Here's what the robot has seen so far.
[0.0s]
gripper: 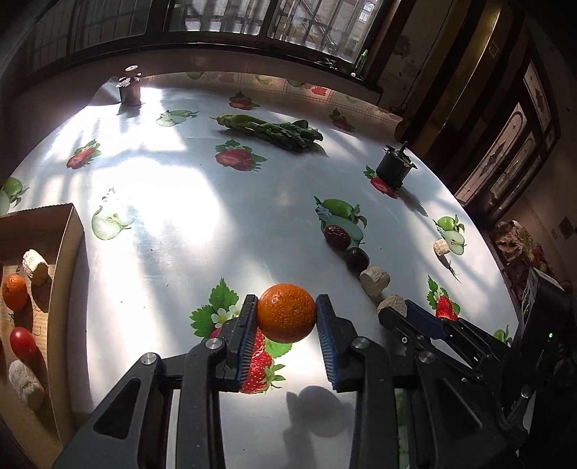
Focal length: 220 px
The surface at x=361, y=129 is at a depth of 54.6 cm.
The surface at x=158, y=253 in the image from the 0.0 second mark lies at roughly 17.6 cm from the camera.
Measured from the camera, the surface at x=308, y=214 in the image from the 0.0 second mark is 26.2 cm away.
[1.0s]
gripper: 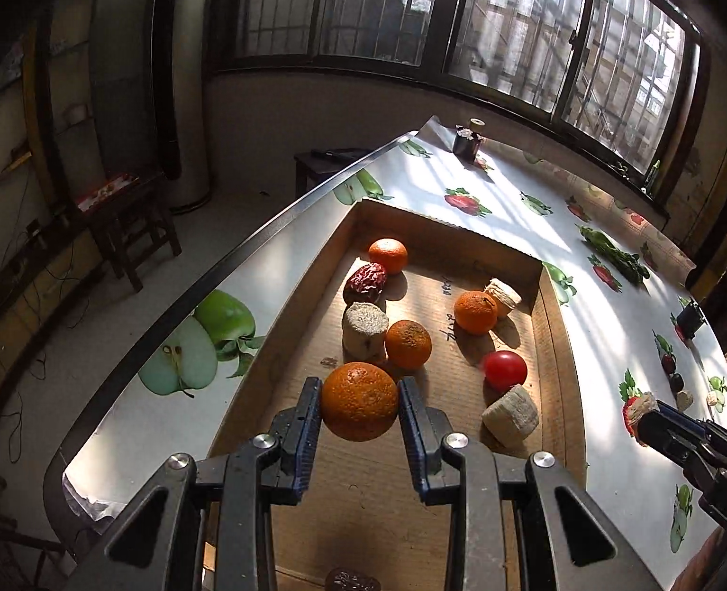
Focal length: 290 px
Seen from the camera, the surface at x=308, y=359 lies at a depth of 18.7 cm.
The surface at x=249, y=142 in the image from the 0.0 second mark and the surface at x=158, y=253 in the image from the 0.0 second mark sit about 24.1 cm from each other.
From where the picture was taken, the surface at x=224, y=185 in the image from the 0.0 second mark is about 25.3 cm away.
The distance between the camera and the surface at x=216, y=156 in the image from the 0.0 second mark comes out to 28.6 cm.
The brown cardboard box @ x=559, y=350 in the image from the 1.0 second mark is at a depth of 19.4 cm.
